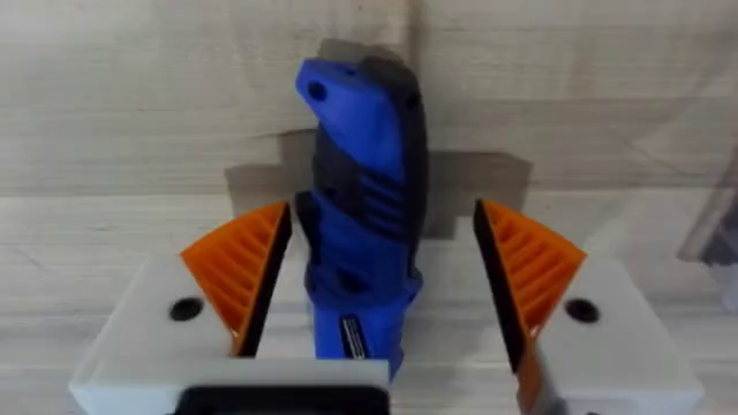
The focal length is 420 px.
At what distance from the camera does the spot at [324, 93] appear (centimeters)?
18.7 centimeters
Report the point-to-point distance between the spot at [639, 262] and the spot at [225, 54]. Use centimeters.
24.5 centimeters
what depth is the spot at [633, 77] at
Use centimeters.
18.7 centimeters
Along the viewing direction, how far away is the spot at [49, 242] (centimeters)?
23.4 centimeters
